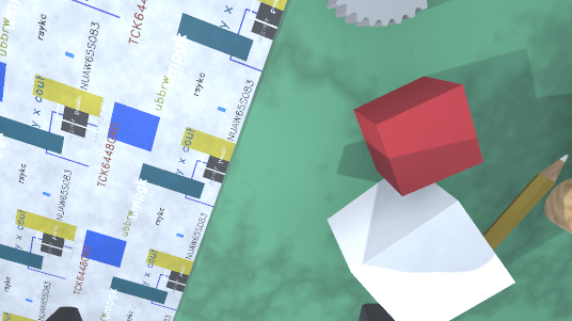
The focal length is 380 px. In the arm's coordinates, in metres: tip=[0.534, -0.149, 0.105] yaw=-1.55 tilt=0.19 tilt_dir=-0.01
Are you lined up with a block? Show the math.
Block: pixel (417, 255)
Spot straight below the gripper: (230, 196)
Error right in the image ≈ 0.084 m
Error up in the image ≈ -0.008 m
Image right, in the arm's axes = (cos(yaw), sin(yaw)) = (cos(-1.55), sin(-1.55)) = (0.021, -1.000)
Image up, in the arm's axes = (-sin(yaw), cos(yaw)) = (1.000, 0.021)
Move = error right × image right + error up × image up = 0.084 × (0.021, -1.000) + (-0.008) × (1.000, 0.021) = (-0.006, -0.084) m
New position = tip + move = (0.534, -0.149) + (-0.006, -0.084) = (0.528, -0.233) m
Distance to move = √((-0.006)² + (-0.084)²) = 0.084 m
Lined up (within 0.02 m)? 0.084 ≥ 0.02, so no
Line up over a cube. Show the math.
Cube: pixel (419, 133)
Spot straight below the gripper: (230, 196)
Error right in the image ≈ 0.084 m
Error up in the image ≈ 0.043 m
Image right, in the arm's axes = (cos(yaw), sin(yaw)) = (cos(-1.55), sin(-1.55)) = (0.021, -1.000)
Image up, in the arm's axes = (-sin(yaw), cos(yaw)) = (1.000, 0.021)
Move = error right × image right + error up × image up = 0.084 × (0.021, -1.000) + 0.043 × (1.000, 0.021) = (0.045, -0.083) m
New position = tip + move = (0.534, -0.149) + (0.045, -0.083) = (0.579, -0.232) m
Distance to move = √(0.045² + (-0.083)²) = 0.094 m
Lined up before the move (within 0.02 m)? 0.094 ≥ 0.02, so no
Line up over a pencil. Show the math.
Pencil: pixel (523, 204)
Spot straight below the gripper: (230, 196)
Error right in the image ≈ 0.159 m
Error up in the image ≈ -0.004 m
Image right, in the arm's axes = (cos(yaw), sin(yaw)) = (cos(-1.55), sin(-1.55)) = (0.021, -1.000)
Image up, in the arm's axes = (-sin(yaw), cos(yaw)) = (1.000, 0.021)
Move = error right × image right + error up × image up = 0.159 × (0.021, -1.000) + (-0.004) × (1.000, 0.021) = (-0.001, -0.159) m
New position = tip + move = (0.534, -0.149) + (-0.001, -0.159) = (0.533, -0.308) m
Distance to move = √((-0.001)² + (-0.159)²) = 0.159 m
Lined up before the move (within 0.02 m)? 0.159 ≥ 0.02, so no
